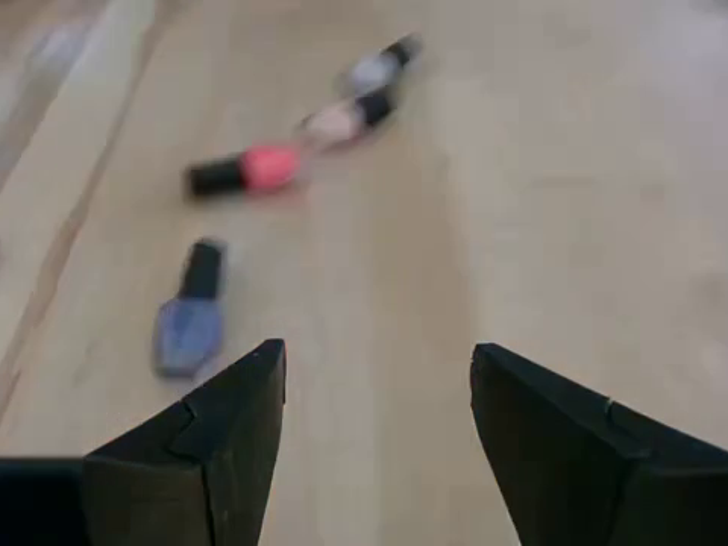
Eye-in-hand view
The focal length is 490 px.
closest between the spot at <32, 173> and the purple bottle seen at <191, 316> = purple bottle seen at <191, 316>
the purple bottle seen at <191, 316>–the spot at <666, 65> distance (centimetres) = 38
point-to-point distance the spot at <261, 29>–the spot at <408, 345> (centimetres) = 27
